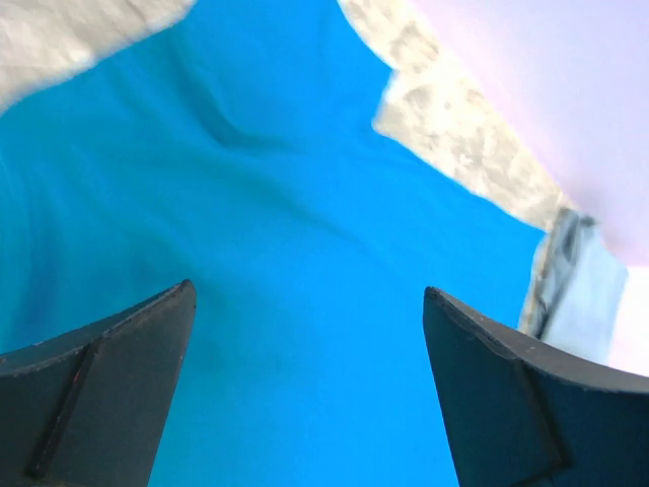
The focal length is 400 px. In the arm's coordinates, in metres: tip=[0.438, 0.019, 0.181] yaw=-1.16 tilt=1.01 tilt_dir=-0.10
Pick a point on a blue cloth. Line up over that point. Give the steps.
Blue cloth: at (217, 157)
Spot straight below the gripper: (171, 260)
Offset right in the image ≈ 0.034 m
Offset up in the image ≈ 0.075 m
Image right, in the arm's axes = (cos(yaw), sin(yaw)) = (cos(-1.16), sin(-1.16)) = (0.399, -0.917)
Image up, in the arm's axes = (-sin(yaw), cos(yaw)) = (0.917, 0.399)
Move = offset right × image right + offset up × image up = 0.034 × (0.399, -0.917) + 0.075 × (0.917, 0.399) = (0.082, -0.001) m
Target = tip + move = (0.438, 0.019) + (0.082, -0.001) = (0.520, 0.018) m
Length of the move = √(0.082² + (-0.001)²) = 0.082 m
Lined up before moving (within 0.02 m)? 0.082 ≥ 0.02, so no
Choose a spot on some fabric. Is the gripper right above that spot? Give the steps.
Fabric: at (560, 65)
Spot straight below the gripper: (171, 260)
Offset right in the image ≈ 0.373 m
Offset up in the image ≈ 0.198 m
Image right, in the arm's axes = (cos(yaw), sin(yaw)) = (cos(-1.16), sin(-1.16)) = (0.399, -0.917)
Image up, in the arm's axes = (-sin(yaw), cos(yaw)) = (0.917, 0.399)
Move = offset right × image right + offset up × image up = 0.373 × (0.399, -0.917) + 0.198 × (0.917, 0.399) = (0.330, -0.263) m
Target = tip + move = (0.438, 0.019) + (0.330, -0.263) = (0.768, -0.244) m
Length of the move = √(0.330² + (-0.263)²) = 0.422 m
Lined up (within 0.02 m)? 0.422 ≥ 0.02, so no
